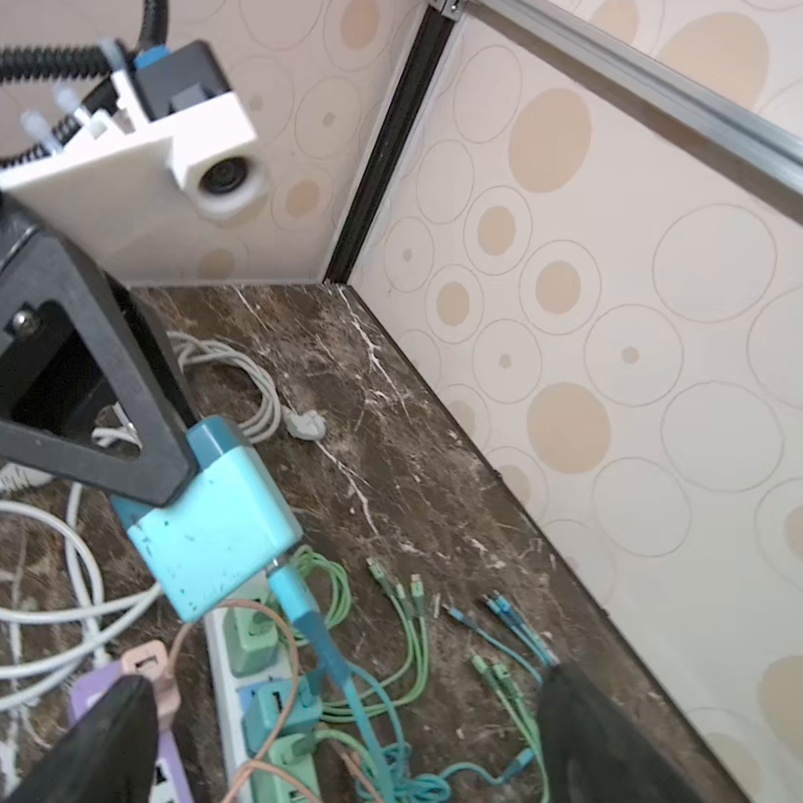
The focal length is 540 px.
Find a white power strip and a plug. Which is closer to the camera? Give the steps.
White power strip: at (217, 666), depth: about 38.8 cm
Plug: at (213, 530), depth: about 15.7 cm
Depths: 15.7 < 38.8
Closer: plug
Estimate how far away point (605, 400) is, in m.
0.616
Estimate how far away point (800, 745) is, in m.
0.508
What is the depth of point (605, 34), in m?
0.539
